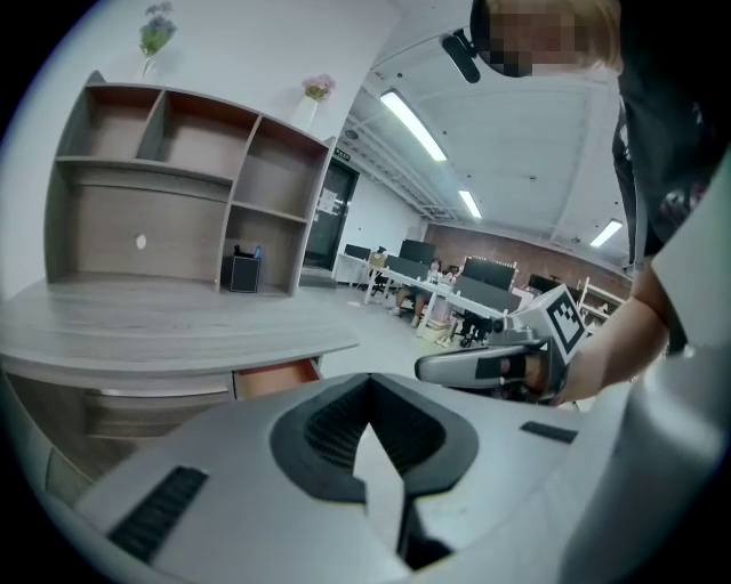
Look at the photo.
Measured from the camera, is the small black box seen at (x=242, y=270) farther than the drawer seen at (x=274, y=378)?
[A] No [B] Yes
B
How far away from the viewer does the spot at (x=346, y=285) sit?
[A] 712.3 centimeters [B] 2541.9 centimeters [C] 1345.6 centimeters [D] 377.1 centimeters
D
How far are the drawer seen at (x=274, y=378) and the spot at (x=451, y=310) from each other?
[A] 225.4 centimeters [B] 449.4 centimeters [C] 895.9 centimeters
A
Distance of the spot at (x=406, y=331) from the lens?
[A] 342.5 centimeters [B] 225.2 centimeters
B
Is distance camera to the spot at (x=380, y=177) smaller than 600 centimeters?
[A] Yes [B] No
A
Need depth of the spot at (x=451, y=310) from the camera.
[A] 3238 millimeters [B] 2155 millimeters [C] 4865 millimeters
B
